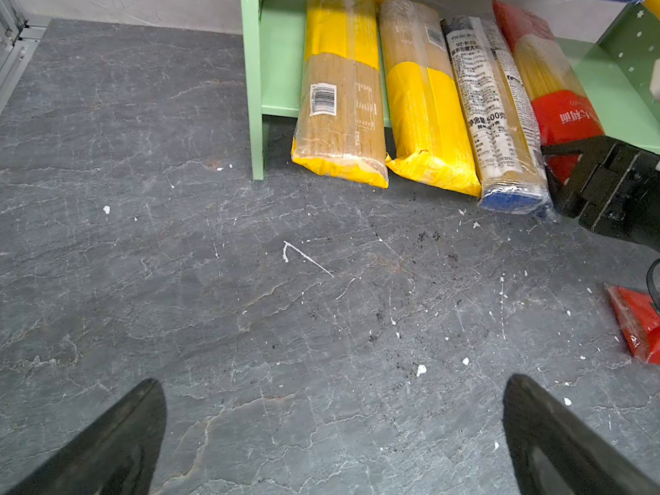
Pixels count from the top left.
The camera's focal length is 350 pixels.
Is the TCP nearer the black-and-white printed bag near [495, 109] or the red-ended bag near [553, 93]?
The black-and-white printed bag

